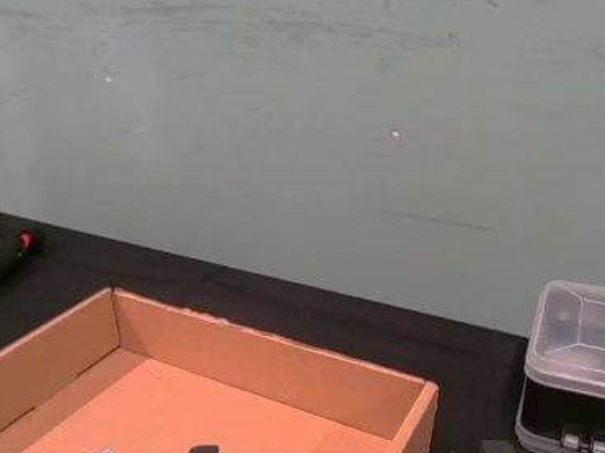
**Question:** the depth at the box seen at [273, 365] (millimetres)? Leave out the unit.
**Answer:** 336

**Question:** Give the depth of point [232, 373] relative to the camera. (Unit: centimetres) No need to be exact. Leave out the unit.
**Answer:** 35

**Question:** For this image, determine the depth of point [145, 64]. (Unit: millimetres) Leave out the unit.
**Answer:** 821

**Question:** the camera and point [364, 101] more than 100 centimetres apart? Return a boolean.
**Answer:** False

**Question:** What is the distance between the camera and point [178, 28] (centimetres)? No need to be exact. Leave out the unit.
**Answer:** 78

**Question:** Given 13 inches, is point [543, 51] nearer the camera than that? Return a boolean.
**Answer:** False

